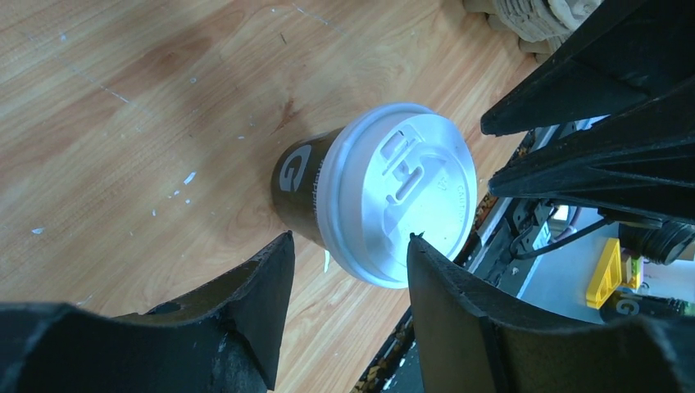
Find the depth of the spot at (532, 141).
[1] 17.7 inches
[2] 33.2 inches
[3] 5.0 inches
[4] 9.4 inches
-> 1
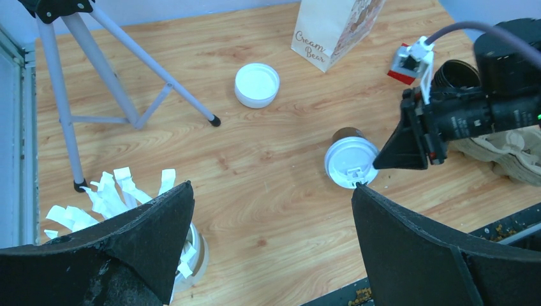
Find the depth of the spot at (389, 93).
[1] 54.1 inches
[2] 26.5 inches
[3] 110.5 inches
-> 2
